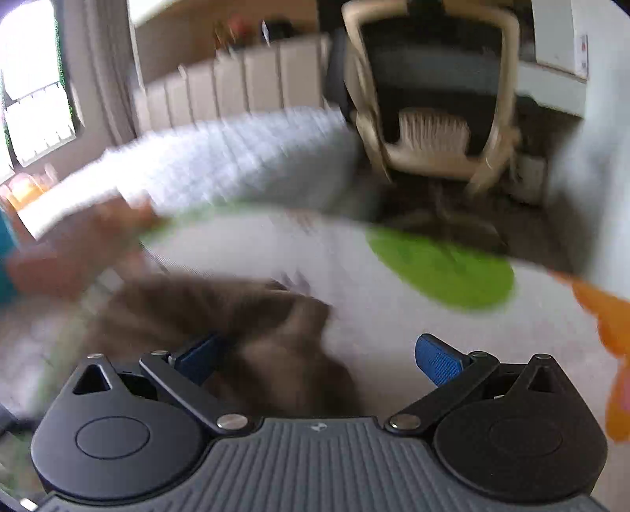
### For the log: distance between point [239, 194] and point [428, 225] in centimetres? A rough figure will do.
92cm

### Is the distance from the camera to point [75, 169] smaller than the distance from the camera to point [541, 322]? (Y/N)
N

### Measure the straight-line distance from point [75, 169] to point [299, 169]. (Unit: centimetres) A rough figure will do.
243cm

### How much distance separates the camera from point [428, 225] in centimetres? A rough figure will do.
115cm

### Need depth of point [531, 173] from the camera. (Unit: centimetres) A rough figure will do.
128cm

